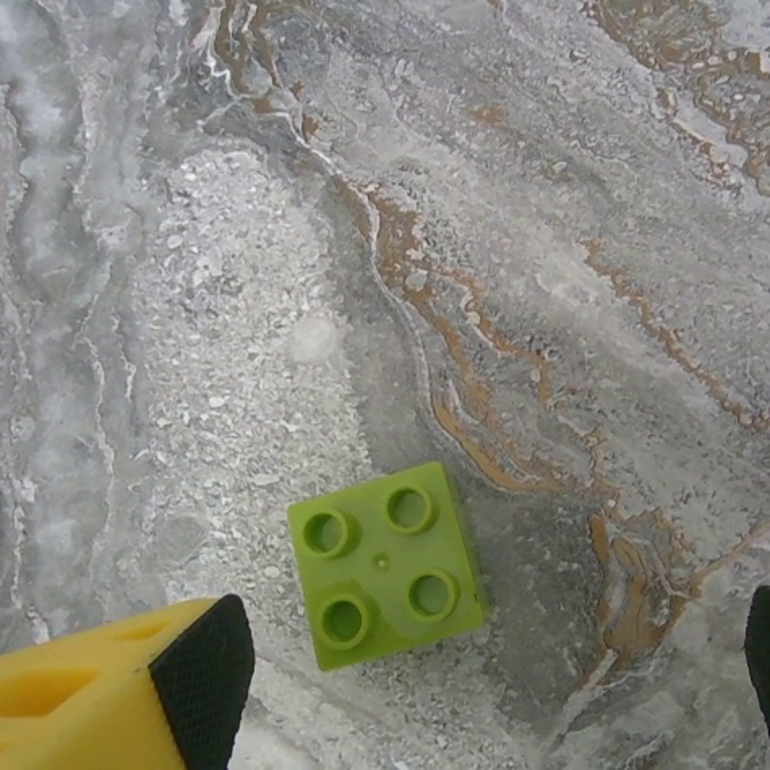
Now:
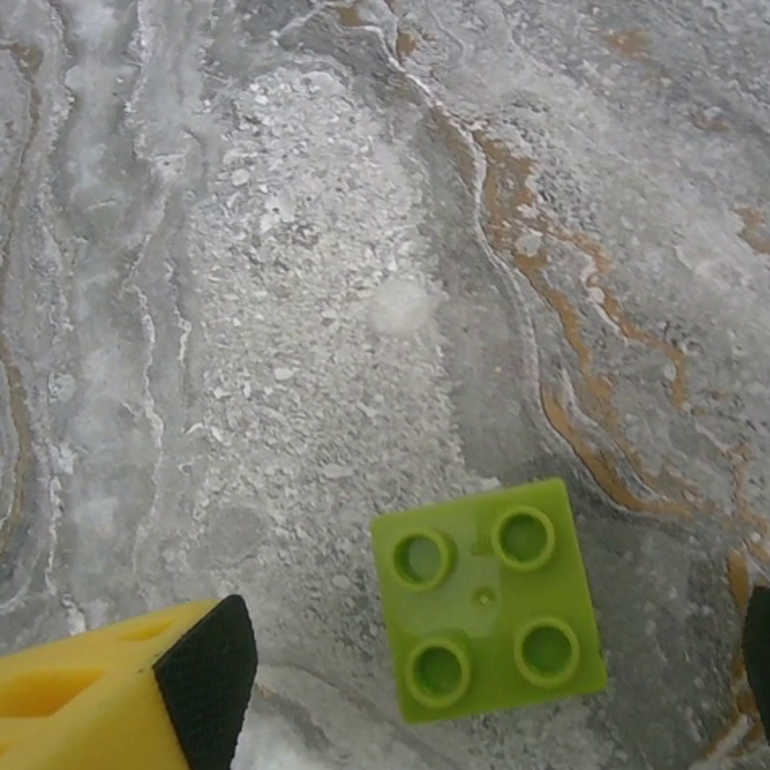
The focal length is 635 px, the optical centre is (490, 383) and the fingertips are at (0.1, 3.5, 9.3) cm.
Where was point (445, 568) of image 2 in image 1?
[346, 539]
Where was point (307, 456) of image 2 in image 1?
[239, 469]
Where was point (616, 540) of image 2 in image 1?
[499, 516]
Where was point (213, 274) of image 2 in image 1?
[153, 323]
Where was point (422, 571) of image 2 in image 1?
[327, 543]
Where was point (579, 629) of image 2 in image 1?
[456, 577]
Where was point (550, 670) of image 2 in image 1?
[433, 610]
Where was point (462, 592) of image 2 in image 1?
[363, 559]
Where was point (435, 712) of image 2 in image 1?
[343, 655]
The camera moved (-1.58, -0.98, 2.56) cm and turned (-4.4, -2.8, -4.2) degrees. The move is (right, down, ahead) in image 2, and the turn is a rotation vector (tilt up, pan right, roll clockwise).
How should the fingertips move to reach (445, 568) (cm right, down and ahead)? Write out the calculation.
Match in image 1: (346, 539)
Lens distortion: small
Without the rotation = (346, 539) rotated by (4.4, 2.8, 4.2) degrees = (371, 477)
Disparity in y = 477 - 568 = -91 px
Pixels from centre = 477 - 383 = 94 px
Depth = (focal length * move down - pixels from centre * move ahead) / disparity = (635 * (-0.98) - 94 * 2.56) / (-91) = (-622.3 - 240.64) / (-91) = -862.94 / (-91) = 9.5 cm
Right of the camera = (x - centre x) * depth / focal length = (445 - 490) * 9.5 / 635 = -0.7 cm
Down from the camera = (y - centre y) * depth / focal length = (568 - 383) * 9.5 / 635 = 2.8 cm
Offset = (right, down, depth) - fingertips = (-0.7, 2.8, 9.5) - (0.1, 3.5, 9.3) = (-0.8, -0.7, 0.2) cm
Between the fingers? yes
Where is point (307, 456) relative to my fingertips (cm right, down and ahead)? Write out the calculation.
Match in image 1: (239, 469)
Lens distortion: small
Without the rotation = (239, 469) rotated by (4.4, 2.8, 4.2) degrees = (272, 402)
Disparity in y = 402 - 456 = -54 px
Pixels from centre = 402 - 383 = 19 px
Depth = (focal length * move down - pixels from centre * move ahead) / disparity = (635 * (-0.98) - 19 * 2.56) / (-54) = (-622.3 - 48.64) / (-54) = -670.94 / (-54) = 12.4 cm
Right of the camera = (x - centre x) * depth / focal length = (307 - 490) * 12.4 / 635 = -3.6 cm
Down from the camera = (y - centre y) * depth / focal length = (456 - 383) * 12.4 / 635 = 1.4 cm
Offset = (right, down, depth) - fingertips = (-3.6, 1.4, 12.4) - (0.1, 3.5, 9.3) = (-3.7, -2.1, 3.1) cm
Between the fingers? no
